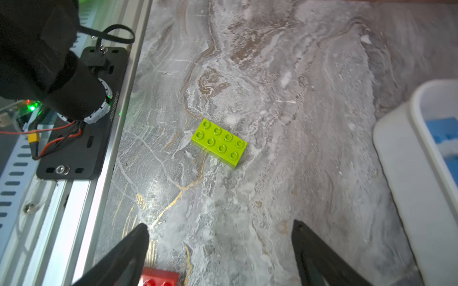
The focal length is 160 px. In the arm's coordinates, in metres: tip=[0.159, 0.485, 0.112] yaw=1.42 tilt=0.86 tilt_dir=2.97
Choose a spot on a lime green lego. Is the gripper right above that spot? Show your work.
Lime green lego: pixel (217, 141)
Spot straight below the gripper: (219, 223)
Offset right in the image ≈ -0.004 m
Offset up in the image ≈ 0.085 m
Image right, in the arm's axes = (cos(yaw), sin(yaw)) = (cos(1.42), sin(1.42)) = (0.150, 0.989)
Image up, in the arm's axes = (-sin(yaw), cos(yaw)) = (-0.989, 0.150)
Move = offset right × image right + offset up × image up = -0.004 × (0.150, 0.989) + 0.085 × (-0.989, 0.150) = (-0.085, 0.009) m
Goal = tip + move = (0.159, 0.485) + (-0.085, 0.009) = (0.074, 0.494) m
Length of the move = √((-0.085)² + 0.009²) = 0.085 m
Lined up (within 0.02 m)? 0.085 ≥ 0.02, so no
